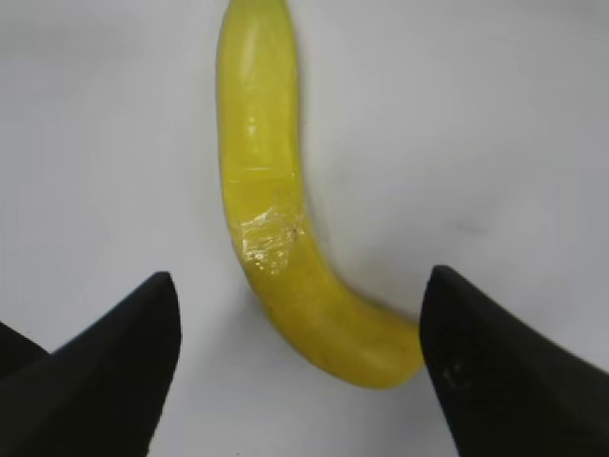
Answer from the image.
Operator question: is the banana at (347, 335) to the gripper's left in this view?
No.
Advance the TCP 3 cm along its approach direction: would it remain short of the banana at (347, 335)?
Yes.
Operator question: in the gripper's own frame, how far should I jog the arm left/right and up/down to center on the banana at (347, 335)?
Right: 1.9 cm, then down: 5.1 cm.
